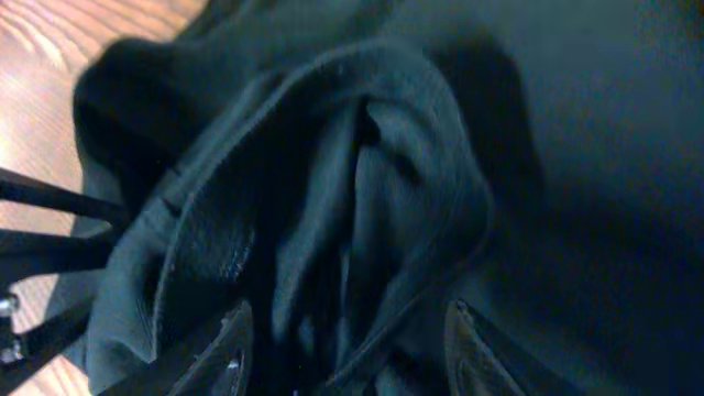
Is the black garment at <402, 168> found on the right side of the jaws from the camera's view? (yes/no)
yes
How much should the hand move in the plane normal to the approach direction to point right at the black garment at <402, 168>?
right 0.7 in / up 1.1 in
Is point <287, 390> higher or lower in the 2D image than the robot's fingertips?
lower
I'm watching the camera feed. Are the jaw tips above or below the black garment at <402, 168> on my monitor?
below
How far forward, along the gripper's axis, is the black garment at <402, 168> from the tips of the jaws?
1.9 in
